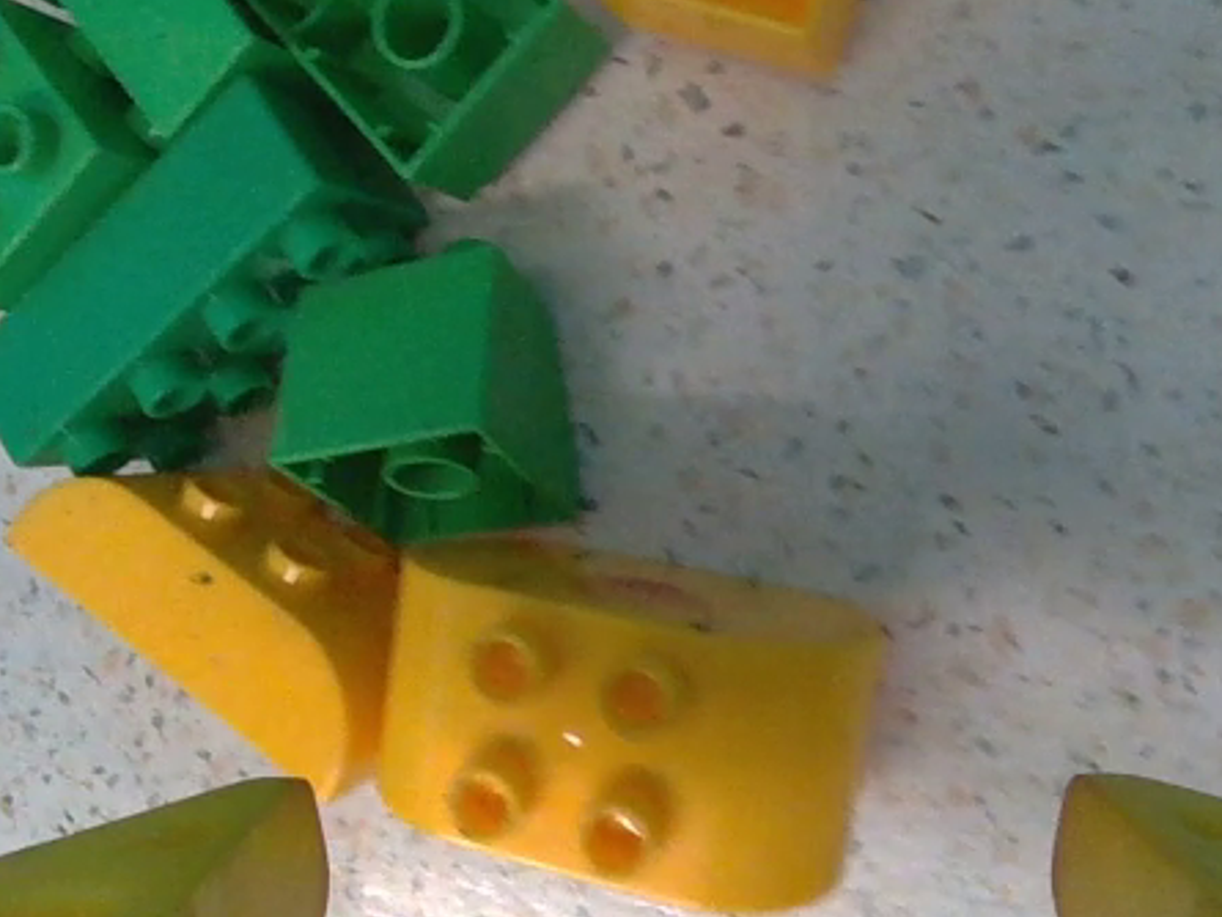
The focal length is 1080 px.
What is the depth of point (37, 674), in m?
0.192
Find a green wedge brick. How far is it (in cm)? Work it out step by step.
Location: (421, 399)
Edges: (278, 413), (563, 374)
Size in the image = sqrt((563 - 278)**2 + (413 - 374)**2) = 288 px
Physical size ~ 4.0 cm
Distance = focal length * physical size / size in the image = 1080 * 4.0 / 288 = 15.0 cm
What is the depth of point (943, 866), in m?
0.149
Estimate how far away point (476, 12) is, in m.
0.146
